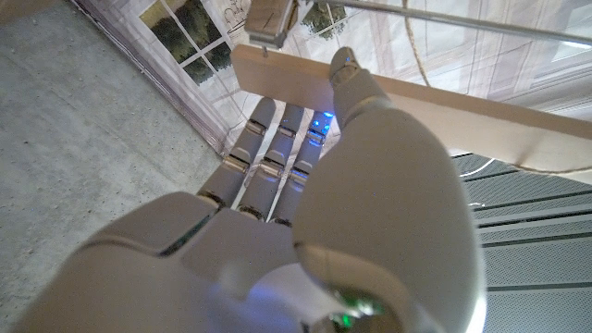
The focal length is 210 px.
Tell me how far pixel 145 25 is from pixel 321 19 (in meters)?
0.442

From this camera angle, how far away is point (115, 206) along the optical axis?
522 millimetres

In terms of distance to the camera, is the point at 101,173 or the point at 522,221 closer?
the point at 101,173

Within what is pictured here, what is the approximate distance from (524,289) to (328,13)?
1432 mm

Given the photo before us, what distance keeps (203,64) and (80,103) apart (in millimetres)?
303

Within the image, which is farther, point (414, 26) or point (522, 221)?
point (522, 221)

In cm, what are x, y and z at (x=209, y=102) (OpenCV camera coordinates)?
(-29.7, -21.7, 67.6)

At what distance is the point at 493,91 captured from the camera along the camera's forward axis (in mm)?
566

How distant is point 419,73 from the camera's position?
21.54 inches

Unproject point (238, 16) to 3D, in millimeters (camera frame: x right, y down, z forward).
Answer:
(-146, -346, 488)

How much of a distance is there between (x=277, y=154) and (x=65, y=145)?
60.7cm

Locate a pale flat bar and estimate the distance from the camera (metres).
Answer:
(445, 117), 0.117 metres

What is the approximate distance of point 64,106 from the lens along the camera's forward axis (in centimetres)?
47.3

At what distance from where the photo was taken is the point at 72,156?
46.9cm

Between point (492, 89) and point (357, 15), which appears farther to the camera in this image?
point (492, 89)

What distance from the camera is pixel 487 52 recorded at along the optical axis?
49.4 centimetres

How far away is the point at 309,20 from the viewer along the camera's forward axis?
484mm

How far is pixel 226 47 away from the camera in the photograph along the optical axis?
1.785 ft
